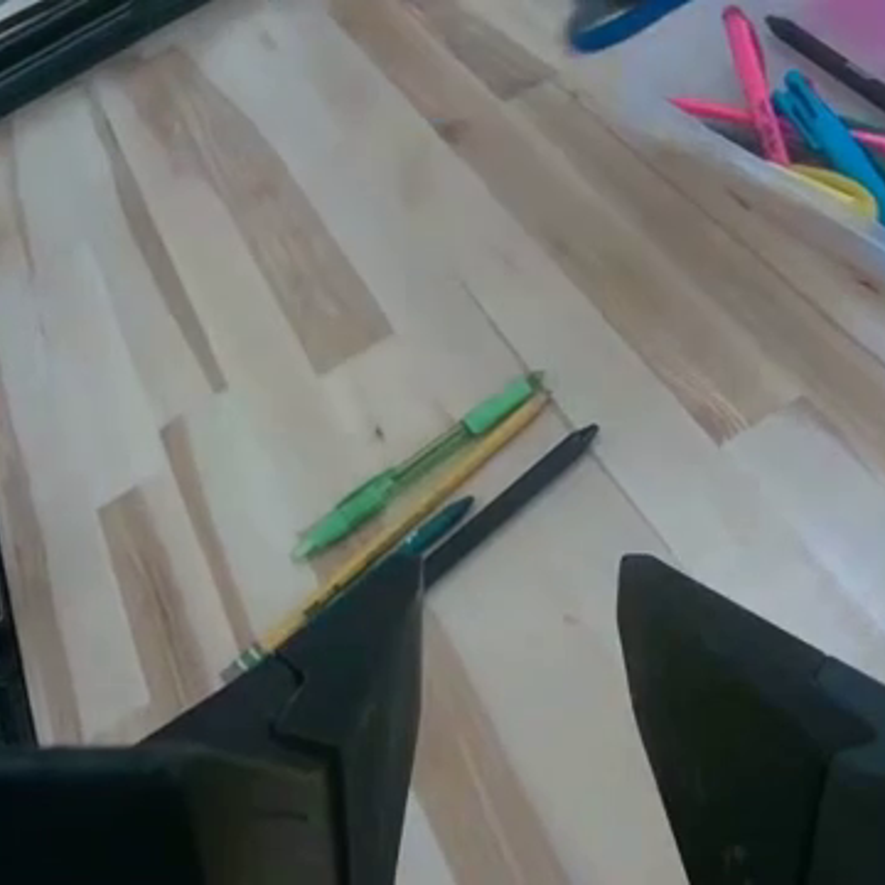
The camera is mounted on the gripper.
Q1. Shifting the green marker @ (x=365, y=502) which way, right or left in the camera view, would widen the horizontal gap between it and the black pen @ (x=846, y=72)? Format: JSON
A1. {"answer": "left"}

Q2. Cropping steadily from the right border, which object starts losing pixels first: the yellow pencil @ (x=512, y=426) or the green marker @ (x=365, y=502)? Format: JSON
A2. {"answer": "the yellow pencil"}

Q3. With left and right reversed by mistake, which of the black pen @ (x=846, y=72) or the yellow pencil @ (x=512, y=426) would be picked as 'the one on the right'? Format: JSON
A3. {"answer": "the yellow pencil"}

